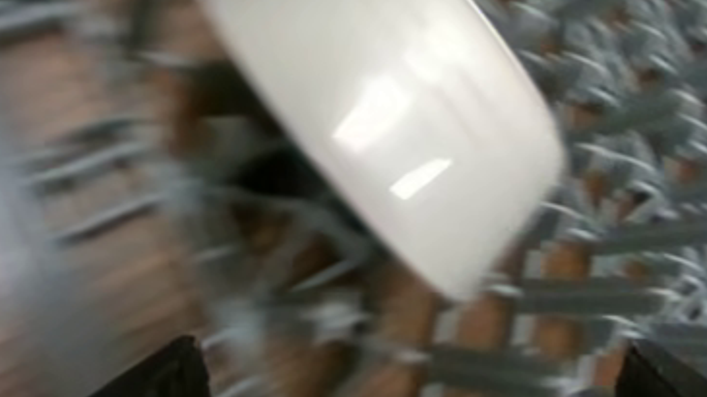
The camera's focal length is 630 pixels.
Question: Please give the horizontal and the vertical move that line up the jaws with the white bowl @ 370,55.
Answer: 1.0 cm left / 2.9 cm up.

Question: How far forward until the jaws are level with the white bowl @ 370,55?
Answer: 6.9 cm.

